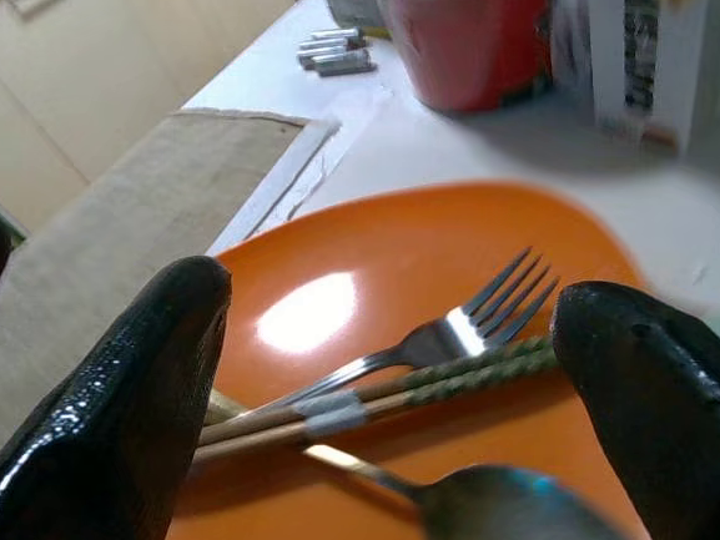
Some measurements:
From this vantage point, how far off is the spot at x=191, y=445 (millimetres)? Roughly 82mm.
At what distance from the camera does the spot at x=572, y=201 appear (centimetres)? About 23.6cm from the camera.
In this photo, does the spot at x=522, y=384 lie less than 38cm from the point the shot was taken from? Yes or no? Yes.
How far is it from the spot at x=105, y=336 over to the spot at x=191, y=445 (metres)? I'd say 0.024m.
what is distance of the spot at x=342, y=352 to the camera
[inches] That's 8.4in.
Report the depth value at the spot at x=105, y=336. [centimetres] 7.1cm or so.
